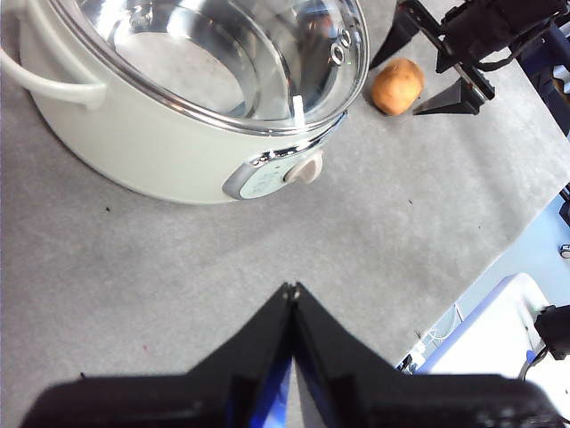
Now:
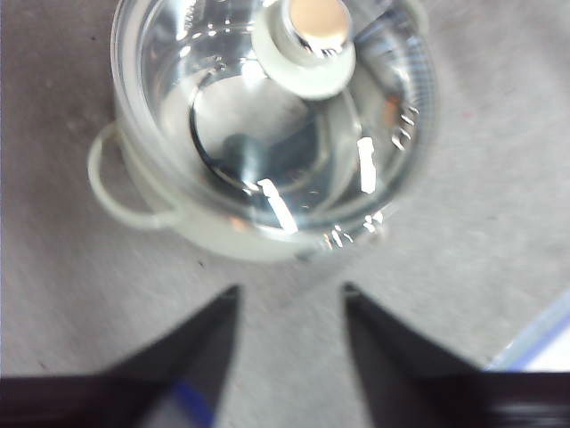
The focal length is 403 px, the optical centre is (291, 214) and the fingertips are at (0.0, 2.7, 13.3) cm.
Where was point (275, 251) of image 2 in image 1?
[205, 172]
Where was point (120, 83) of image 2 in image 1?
out of view
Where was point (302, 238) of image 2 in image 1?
[236, 138]
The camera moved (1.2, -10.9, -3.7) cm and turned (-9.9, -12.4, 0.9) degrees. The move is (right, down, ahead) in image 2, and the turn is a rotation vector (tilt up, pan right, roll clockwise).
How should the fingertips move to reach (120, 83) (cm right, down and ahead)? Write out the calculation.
In image 1: out of view, so can't triangulate
Depth by eye: about 25.9 cm
Right of the camera = (x - centre x) * depth / focal length = (120 - 291) * 25.9 / 403 = -11.0 cm
Down from the camera = (y - centre y) * depth / focal length = (83 - 214) * 25.9 / 403 = -8.4 cm
Offset = (right, down, depth) - fingertips = (-11.0, -8.4, 25.9) - (0.0, 2.7, 13.3) = (-11.0, -11.1, 12.6) cm
Would closing now pinch that exact spot? no
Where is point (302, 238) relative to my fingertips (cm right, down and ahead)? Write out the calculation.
In image 1: (236, 138)
Lens distortion: small
Without the rotation = (236, 138) rotated by (9.9, 12.4, -0.9) degrees = (321, 63)
Disparity in y = 63 - 238 = -175 px
Pixels from centre = 63 - 214 = -151 px
Depth = (focal length * move down - pixels from centre * move ahead) / disparity = (403 * (-10.9) - (-151) * (-3.7)) / (-175) = (-4392.7 - 558.7) / (-175) = -4951.4 / (-175) = 28.3 cm
Right of the camera = (x - centre x) * depth / focal length = (302 - 291) * 28.3 / 403 = 0.8 cm
Down from the camera = (y - centre y) * depth / focal length = (238 - 214) * 28.3 / 403 = 1.7 cm
Offset = (right, down, depth) - fingertips = (0.8, 1.7, 28.3) - (0.0, 2.7, 13.3) = (0.8, -1.0, 15.0) cm
Would closing now pinch that exact spot? no
